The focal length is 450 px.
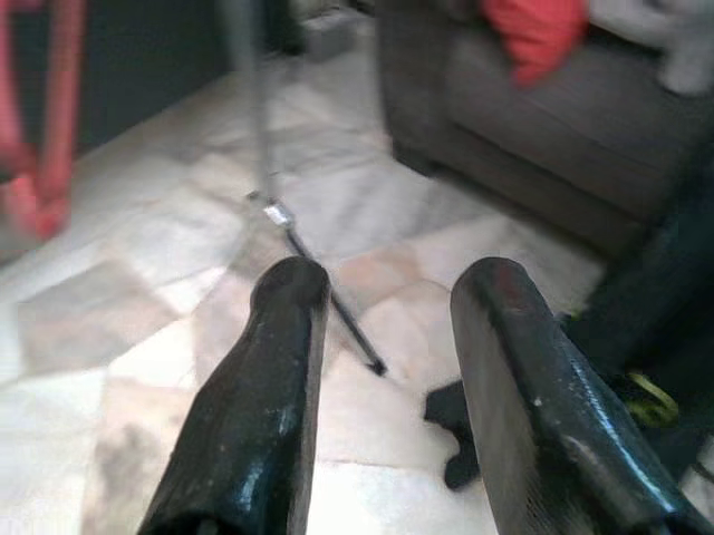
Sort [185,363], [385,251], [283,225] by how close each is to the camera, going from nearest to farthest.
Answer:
[283,225], [185,363], [385,251]

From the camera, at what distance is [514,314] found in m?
0.077

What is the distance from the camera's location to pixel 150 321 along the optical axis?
85.9 cm

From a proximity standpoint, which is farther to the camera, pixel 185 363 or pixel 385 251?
pixel 385 251

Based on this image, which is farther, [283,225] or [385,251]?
[385,251]

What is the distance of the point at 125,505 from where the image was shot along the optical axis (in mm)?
683

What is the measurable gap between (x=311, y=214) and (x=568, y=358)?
0.956 meters

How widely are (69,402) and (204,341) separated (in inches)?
9.63

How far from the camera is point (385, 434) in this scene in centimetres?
76.0

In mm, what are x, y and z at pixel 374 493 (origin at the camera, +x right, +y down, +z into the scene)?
(26, 354, 708)

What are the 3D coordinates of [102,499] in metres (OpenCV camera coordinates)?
(-0.399, 0.355, 0.687)

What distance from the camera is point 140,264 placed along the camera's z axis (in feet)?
3.037

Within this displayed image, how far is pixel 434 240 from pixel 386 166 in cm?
24.8

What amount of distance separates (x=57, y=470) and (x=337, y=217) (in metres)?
0.685

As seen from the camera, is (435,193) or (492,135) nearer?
(492,135)

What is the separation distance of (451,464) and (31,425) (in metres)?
0.696

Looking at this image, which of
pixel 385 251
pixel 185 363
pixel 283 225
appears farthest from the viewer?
pixel 385 251

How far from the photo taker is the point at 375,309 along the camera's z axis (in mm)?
877

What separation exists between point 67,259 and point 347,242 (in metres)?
0.593

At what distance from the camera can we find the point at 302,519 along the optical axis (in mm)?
63

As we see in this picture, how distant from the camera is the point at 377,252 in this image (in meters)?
0.945

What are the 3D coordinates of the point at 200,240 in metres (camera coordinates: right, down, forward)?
(-0.345, -0.070, 0.967)

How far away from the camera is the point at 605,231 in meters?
0.819
